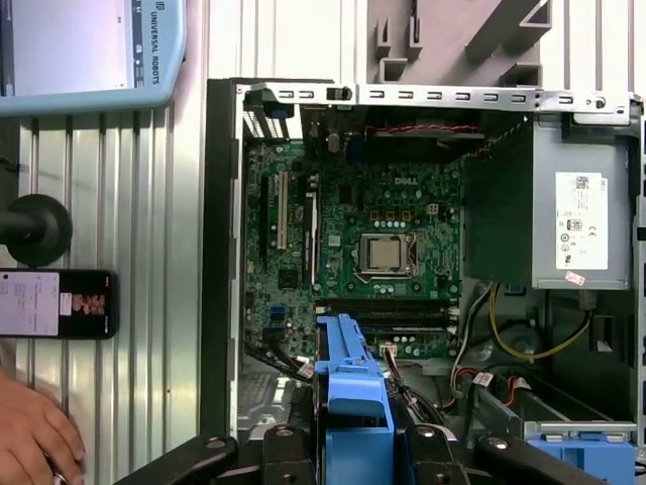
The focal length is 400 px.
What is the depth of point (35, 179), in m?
0.466
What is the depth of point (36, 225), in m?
0.441
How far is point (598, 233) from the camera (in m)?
0.318
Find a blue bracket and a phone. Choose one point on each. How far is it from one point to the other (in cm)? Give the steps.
Blue bracket: at (359, 450), depth ≈ 11.5 cm
Phone: at (50, 303), depth ≈ 45.1 cm
Difference across the image ≈ 32.2 cm
Depth difference = 45.1 − 11.5 = 33.6 cm
Total distance = √(difference across the image² + depth difference²) = √(32.2² + 33.6²) = 46.5 cm
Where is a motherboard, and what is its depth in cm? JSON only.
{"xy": [353, 237], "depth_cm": 45.4}
